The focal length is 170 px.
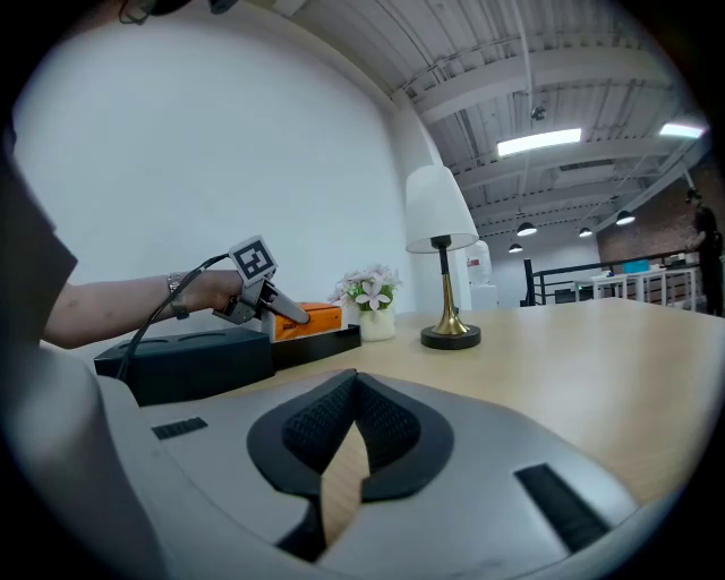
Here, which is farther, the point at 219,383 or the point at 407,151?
the point at 407,151

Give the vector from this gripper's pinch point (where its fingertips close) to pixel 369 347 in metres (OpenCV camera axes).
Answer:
(0.024, 0.077, 0.258)

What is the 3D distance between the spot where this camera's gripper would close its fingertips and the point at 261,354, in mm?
188

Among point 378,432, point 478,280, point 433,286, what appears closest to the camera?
point 378,432

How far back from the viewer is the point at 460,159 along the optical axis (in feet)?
7.07

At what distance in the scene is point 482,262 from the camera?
1399 mm

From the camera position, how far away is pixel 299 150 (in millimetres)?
542

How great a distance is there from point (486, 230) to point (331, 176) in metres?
4.96

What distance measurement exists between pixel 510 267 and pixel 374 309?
203.11 inches

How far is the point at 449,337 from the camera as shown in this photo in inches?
11.66

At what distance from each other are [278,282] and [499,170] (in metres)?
3.67

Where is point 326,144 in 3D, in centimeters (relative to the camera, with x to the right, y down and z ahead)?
(-16.2, -66.1, 64.1)

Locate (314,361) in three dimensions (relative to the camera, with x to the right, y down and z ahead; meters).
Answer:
(-0.088, 0.136, 0.294)

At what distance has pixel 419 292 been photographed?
1.09m

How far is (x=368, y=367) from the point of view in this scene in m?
0.26

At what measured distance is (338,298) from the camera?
0.44m

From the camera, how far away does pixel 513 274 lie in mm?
3640

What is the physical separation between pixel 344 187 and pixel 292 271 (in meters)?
0.46

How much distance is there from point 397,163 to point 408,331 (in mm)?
1235

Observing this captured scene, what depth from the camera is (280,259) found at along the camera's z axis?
47.5 centimetres

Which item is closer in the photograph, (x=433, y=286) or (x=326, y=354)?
(x=326, y=354)

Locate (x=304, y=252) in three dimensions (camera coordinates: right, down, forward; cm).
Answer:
(-18.9, -11.8, 53.6)

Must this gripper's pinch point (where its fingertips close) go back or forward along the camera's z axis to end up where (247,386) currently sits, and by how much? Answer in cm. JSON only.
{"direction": "forward", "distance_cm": 8.8}

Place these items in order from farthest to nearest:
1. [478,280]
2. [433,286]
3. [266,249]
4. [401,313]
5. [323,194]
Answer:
1. [478,280]
2. [433,286]
3. [401,313]
4. [323,194]
5. [266,249]

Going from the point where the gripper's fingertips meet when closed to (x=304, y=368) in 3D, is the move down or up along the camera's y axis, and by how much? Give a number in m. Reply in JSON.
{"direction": "down", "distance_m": 0.082}

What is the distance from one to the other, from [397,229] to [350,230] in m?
0.38

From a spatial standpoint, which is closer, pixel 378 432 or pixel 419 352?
pixel 378 432
